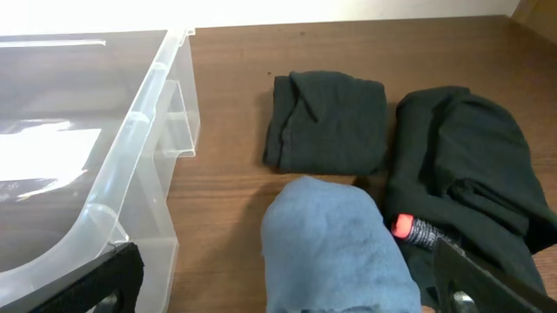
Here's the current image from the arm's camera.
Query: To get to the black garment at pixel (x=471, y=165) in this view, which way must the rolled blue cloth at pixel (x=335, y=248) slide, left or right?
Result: right
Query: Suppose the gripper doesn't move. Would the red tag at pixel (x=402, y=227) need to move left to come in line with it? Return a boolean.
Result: true
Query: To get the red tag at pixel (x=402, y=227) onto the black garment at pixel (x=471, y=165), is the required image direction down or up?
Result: up
